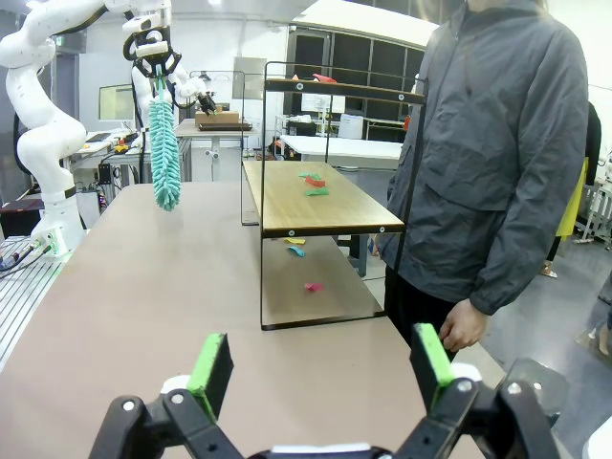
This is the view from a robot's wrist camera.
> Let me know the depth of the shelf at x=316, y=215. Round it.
48 centimeters
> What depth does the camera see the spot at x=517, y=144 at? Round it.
48 centimeters
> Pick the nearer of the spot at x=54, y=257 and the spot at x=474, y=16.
the spot at x=474, y=16
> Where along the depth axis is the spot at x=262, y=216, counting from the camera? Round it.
46 centimeters
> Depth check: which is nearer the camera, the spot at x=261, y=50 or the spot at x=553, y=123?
the spot at x=553, y=123
